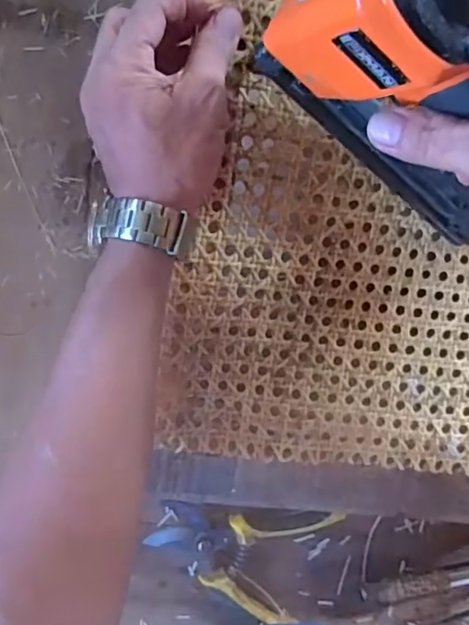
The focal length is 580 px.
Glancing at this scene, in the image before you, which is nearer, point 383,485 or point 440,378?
point 440,378

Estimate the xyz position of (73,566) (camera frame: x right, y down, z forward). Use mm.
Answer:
(-81, 127, 286)

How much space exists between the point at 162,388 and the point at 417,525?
1.146 ft

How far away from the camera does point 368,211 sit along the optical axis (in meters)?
0.40

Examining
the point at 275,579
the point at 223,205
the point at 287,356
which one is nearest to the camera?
the point at 223,205

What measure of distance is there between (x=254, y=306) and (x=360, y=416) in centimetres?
11.7

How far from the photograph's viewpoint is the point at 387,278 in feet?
1.38

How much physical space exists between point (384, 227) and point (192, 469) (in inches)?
9.27

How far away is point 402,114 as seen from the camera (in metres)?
0.27

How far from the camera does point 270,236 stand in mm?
391

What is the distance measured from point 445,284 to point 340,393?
0.358 feet

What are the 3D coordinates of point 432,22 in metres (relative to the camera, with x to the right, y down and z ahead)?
(0.067, -0.100, 0.203)

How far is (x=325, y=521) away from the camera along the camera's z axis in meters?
0.56

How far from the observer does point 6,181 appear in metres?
1.13

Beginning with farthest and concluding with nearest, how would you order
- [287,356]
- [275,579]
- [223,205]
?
[275,579] → [287,356] → [223,205]

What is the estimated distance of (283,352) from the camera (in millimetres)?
420

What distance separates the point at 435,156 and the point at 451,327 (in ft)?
0.67

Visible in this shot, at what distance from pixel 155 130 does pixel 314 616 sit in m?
0.51

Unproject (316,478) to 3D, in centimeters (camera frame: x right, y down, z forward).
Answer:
(6.5, 13.4, 47.4)

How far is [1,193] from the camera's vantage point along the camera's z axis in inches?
44.64

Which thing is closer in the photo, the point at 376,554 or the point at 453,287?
the point at 453,287

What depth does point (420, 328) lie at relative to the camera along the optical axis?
0.44 meters

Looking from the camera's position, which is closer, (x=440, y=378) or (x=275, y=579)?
(x=440, y=378)
